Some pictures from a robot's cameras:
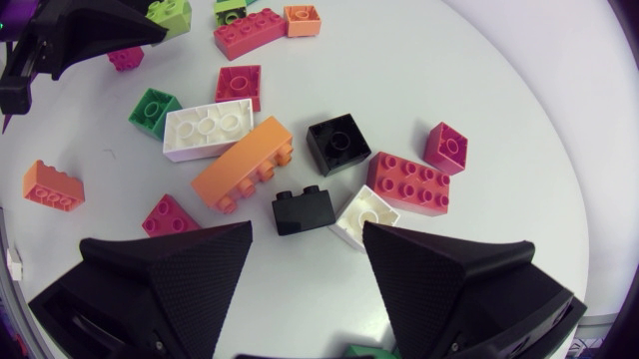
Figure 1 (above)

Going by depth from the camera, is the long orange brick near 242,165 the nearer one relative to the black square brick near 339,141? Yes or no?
Yes
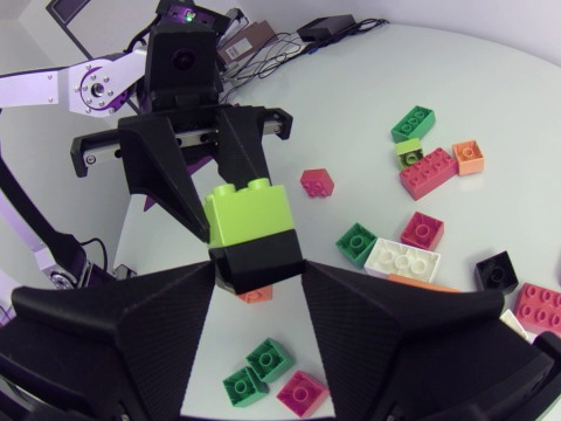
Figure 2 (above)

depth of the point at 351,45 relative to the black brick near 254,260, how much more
Depth difference is 53.4 cm.
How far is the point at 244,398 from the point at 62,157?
Around 211.8 cm.
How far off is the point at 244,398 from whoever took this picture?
That's 20.4 cm.
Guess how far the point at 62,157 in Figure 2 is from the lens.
Depth: 147.2 cm.
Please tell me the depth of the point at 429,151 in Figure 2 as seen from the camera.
The point at 429,151 in Figure 2 sits about 28.7 cm away.
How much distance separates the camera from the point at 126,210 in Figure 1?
The depth is 13.0 cm.
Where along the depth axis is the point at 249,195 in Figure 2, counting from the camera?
10.4 cm from the camera.
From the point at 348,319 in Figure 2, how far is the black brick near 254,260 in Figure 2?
About 4.2 cm apart.
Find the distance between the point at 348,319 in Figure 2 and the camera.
Roughly 8.3 cm from the viewpoint.
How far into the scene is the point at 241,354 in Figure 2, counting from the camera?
Around 25.2 cm.
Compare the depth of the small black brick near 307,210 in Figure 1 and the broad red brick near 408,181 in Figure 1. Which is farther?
It's the broad red brick.
